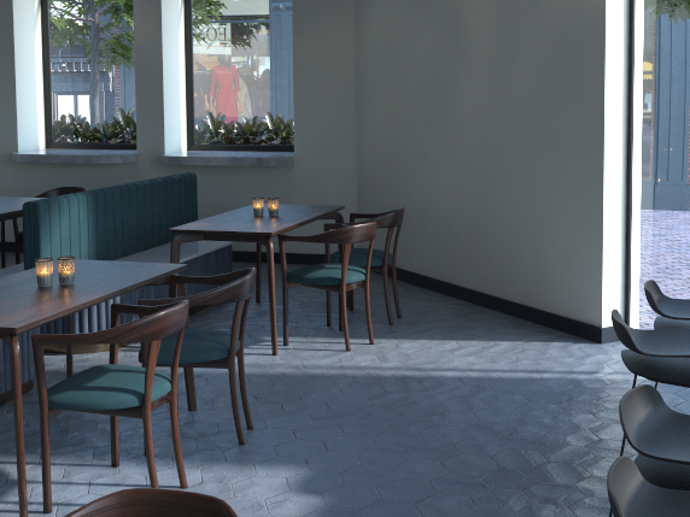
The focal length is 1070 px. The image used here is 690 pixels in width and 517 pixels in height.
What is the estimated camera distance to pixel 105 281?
5.00 meters

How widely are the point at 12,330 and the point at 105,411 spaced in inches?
19.7

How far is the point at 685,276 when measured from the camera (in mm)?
6378

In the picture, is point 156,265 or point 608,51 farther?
point 608,51

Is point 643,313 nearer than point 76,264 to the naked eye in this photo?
No

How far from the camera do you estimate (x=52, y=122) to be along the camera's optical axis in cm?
1100

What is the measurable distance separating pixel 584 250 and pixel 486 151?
1244 mm

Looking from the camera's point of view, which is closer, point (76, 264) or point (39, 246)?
point (76, 264)

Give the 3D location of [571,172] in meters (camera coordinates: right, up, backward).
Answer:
(1.48, 0.56, -6.91)

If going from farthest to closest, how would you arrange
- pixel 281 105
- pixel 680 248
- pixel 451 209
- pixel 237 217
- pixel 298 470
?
1. pixel 281 105
2. pixel 451 209
3. pixel 237 217
4. pixel 680 248
5. pixel 298 470

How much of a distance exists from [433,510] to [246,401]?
1.31 meters

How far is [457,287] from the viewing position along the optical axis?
8.21 m

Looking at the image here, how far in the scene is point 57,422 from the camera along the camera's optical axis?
541 cm

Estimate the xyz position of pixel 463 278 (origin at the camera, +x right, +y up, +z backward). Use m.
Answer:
(0.91, -0.15, -8.16)

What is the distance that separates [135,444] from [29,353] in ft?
3.65

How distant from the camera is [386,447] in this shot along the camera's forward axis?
195 inches

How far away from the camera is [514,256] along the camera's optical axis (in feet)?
24.8

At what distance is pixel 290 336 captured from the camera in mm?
7098

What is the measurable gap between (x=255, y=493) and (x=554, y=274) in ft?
11.0

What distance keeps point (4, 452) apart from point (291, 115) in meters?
5.77

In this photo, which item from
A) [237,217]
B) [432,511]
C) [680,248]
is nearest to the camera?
[432,511]

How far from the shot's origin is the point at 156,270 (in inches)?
207

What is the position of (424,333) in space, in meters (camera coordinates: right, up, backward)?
(0.53, -0.49, -7.14)
